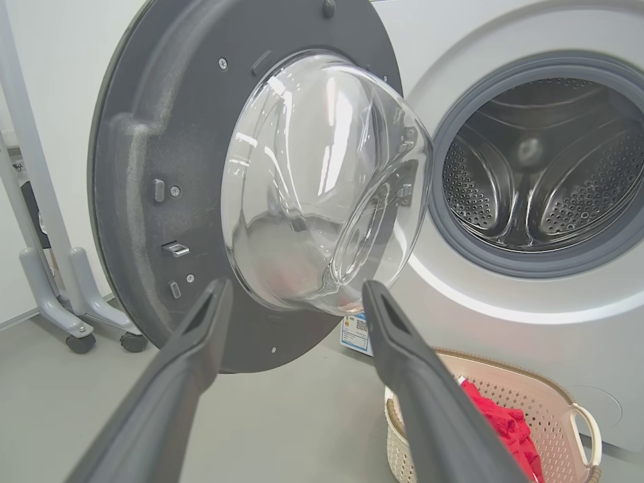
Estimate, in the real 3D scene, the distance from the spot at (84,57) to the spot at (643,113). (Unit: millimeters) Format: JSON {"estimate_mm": 1018}
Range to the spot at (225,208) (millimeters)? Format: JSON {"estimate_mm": 273}
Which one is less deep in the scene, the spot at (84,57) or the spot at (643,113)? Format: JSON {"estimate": "spot at (643,113)"}
